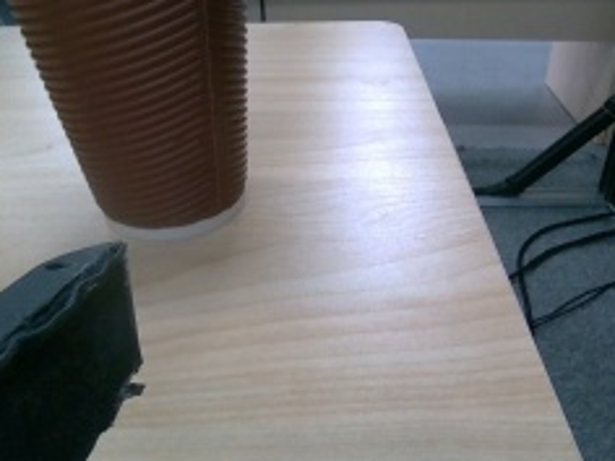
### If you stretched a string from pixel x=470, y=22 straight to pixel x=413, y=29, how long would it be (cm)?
Around 16.8 cm.

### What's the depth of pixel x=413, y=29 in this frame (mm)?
It's about 1616 mm away.

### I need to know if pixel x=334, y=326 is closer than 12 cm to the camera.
No

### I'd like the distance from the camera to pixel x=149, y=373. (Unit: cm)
Close to 17.6 cm.

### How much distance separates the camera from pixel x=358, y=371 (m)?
That's 0.171 m.

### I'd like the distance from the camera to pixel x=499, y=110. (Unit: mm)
1924 mm.

